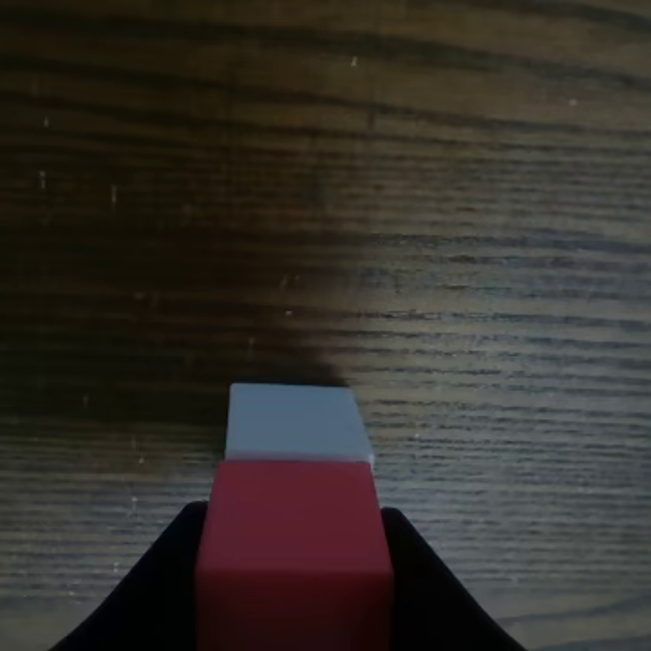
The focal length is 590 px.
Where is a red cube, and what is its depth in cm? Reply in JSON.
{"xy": [292, 575], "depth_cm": 7.3}
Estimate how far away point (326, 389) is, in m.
0.12
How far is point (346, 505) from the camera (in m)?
0.09
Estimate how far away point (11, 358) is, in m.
0.12
